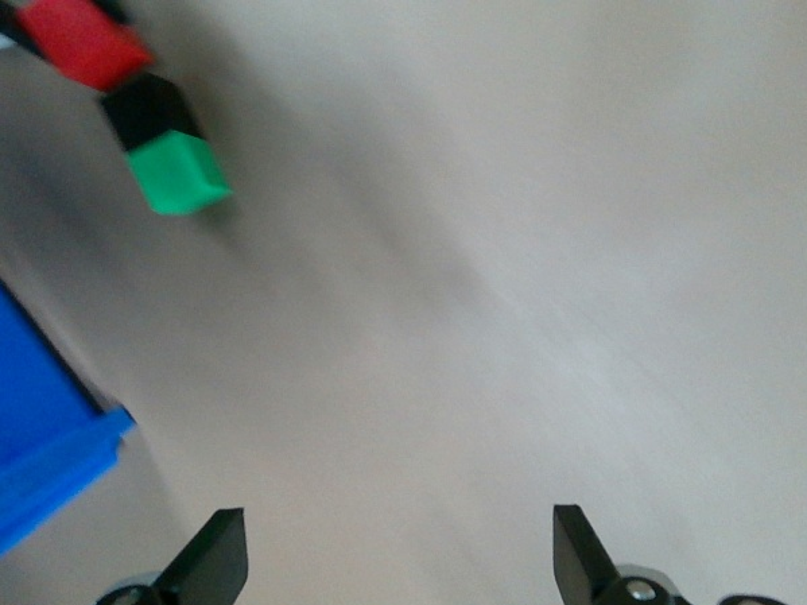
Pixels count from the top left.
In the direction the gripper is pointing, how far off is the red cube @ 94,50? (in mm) 114mm
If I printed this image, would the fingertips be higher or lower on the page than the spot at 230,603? higher
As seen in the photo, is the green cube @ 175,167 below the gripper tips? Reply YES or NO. NO
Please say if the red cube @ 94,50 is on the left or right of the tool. left
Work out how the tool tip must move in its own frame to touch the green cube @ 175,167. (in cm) left 12.5cm / up 13.0cm / forward 12.8cm
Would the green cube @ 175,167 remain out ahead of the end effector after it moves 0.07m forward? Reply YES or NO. YES
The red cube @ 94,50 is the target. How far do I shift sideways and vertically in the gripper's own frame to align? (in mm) left 155mm / up 184mm
